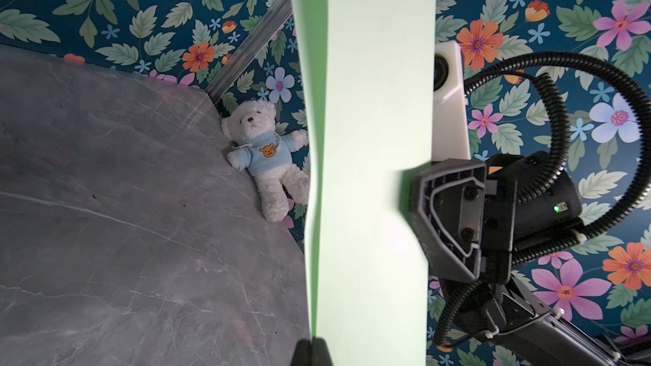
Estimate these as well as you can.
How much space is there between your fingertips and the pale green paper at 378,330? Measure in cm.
4.2
